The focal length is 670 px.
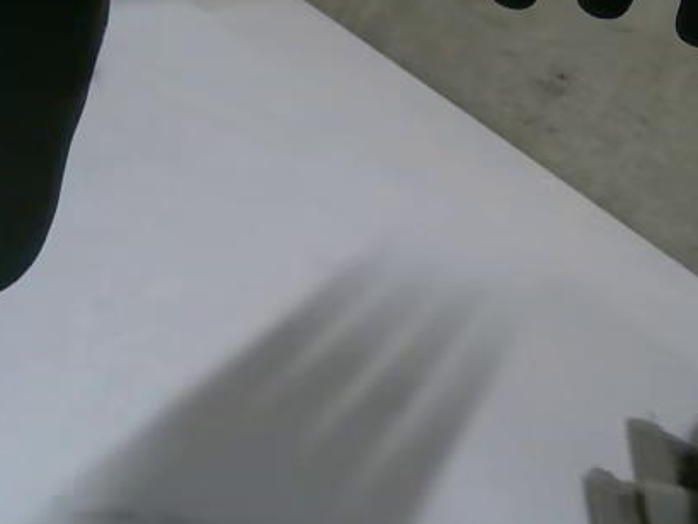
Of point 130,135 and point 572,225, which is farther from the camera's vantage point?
point 572,225

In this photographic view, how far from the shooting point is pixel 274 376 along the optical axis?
0.27m

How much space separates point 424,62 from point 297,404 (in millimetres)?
455

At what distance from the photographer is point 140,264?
0.28m

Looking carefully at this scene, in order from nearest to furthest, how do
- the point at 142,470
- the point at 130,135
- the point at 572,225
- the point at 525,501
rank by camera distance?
the point at 142,470 → the point at 525,501 → the point at 130,135 → the point at 572,225

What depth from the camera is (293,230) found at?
34.9cm

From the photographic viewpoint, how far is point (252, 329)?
284mm

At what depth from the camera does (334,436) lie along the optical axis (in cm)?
26.1

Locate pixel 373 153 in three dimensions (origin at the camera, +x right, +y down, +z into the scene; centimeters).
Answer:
(1.8, -7.5, 46.2)

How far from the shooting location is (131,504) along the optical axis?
0.21 meters

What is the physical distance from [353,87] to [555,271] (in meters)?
0.23

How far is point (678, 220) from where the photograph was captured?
0.58 metres

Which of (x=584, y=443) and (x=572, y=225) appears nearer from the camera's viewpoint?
(x=584, y=443)

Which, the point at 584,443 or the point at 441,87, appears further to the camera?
the point at 441,87

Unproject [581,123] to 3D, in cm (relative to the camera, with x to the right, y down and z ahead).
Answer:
(20.9, -12.5, 58.6)

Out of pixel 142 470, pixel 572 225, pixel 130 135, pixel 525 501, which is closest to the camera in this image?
pixel 142 470

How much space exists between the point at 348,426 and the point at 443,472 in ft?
0.14

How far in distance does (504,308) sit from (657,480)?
0.392 ft

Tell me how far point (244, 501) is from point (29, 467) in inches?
2.61

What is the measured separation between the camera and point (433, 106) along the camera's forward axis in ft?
1.97

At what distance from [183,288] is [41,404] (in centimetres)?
7.7

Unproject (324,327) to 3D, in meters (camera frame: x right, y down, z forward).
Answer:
(-0.011, 0.029, 0.304)

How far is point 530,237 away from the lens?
1.559 ft
